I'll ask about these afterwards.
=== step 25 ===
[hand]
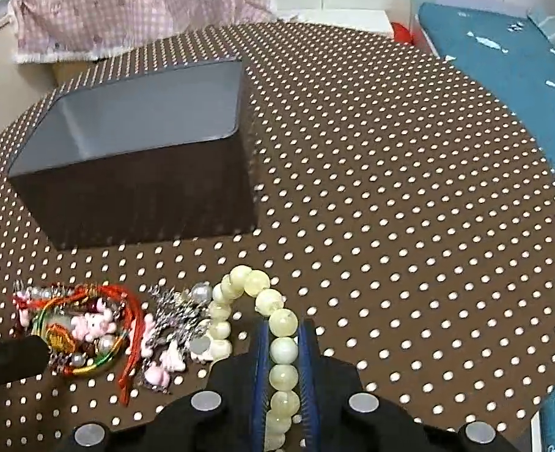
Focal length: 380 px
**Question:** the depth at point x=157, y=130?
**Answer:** 17.9 centimetres

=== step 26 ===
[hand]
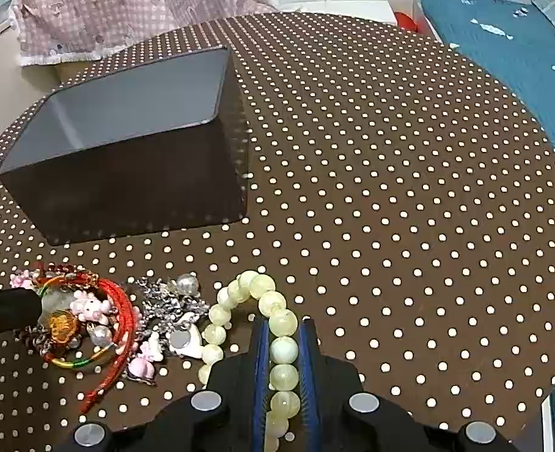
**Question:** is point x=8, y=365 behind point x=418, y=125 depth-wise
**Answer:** no

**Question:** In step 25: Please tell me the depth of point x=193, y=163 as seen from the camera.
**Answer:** 18.0 centimetres

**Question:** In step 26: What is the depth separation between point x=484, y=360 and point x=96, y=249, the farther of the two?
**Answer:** 7.6 centimetres

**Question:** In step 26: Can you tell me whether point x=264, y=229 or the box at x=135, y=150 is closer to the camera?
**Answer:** the box at x=135, y=150

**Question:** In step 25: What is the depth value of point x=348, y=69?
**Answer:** 34.8 centimetres

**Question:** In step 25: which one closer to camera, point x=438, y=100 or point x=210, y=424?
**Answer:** point x=210, y=424

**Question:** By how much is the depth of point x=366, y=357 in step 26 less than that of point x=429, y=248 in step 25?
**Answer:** 4.7 centimetres

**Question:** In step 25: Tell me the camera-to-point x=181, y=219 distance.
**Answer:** 20.9 centimetres

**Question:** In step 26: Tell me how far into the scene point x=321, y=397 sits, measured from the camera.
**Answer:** 7.5 centimetres

